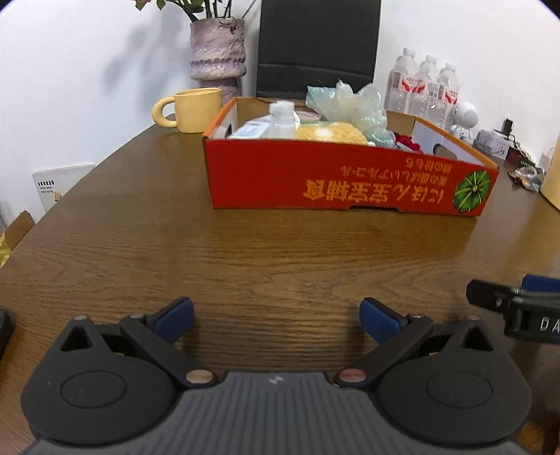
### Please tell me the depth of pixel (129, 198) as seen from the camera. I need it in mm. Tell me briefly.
The distance from the camera to pixel (129, 198) is 262 mm.

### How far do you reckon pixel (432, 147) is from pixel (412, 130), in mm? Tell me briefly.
Pixel (432, 147) and pixel (412, 130) are 71 mm apart.

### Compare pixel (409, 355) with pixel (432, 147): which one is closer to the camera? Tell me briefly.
Depth-wise, of pixel (409, 355) and pixel (432, 147), the nearer is pixel (409, 355).

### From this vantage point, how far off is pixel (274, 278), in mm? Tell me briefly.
From the lens, pixel (274, 278) is about 182 mm away.

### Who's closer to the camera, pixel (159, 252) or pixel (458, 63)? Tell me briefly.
In the comparison between pixel (159, 252) and pixel (458, 63), the closer to the camera is pixel (159, 252).

